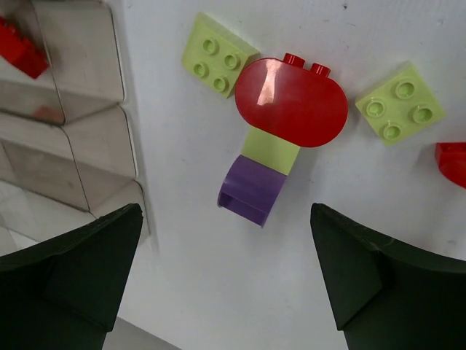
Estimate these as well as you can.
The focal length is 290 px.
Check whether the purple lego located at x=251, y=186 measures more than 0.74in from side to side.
yes
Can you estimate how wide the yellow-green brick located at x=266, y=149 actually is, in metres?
around 0.018m
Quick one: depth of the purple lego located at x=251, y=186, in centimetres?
around 16.3cm
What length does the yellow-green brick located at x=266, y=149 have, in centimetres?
around 3.1cm
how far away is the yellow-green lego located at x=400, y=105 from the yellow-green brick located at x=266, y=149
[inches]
around 2.9in
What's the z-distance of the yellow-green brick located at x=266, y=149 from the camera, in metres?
around 0.167m
